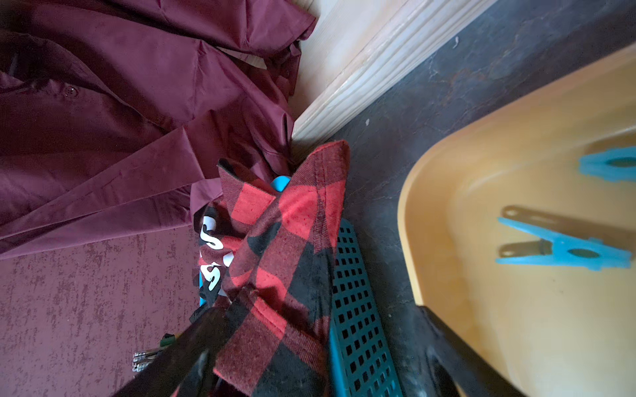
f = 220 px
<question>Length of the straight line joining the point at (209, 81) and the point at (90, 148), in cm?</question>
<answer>I get 17.5 centimeters.</answer>
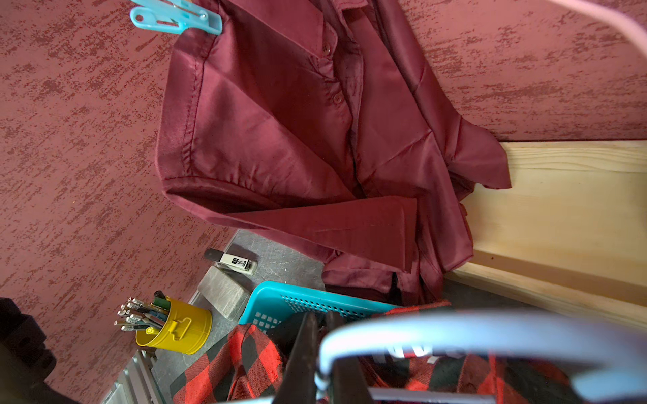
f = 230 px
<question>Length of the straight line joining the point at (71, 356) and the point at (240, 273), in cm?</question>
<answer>I get 39.8 centimeters.</answer>
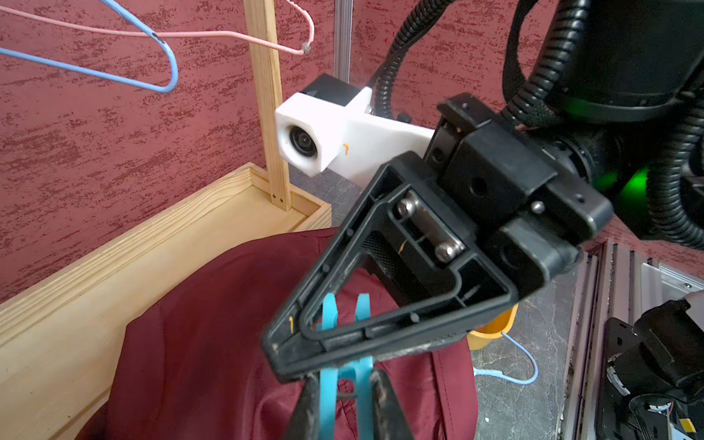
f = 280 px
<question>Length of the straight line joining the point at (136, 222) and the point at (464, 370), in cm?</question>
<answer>I get 58.7 centimeters.</answer>
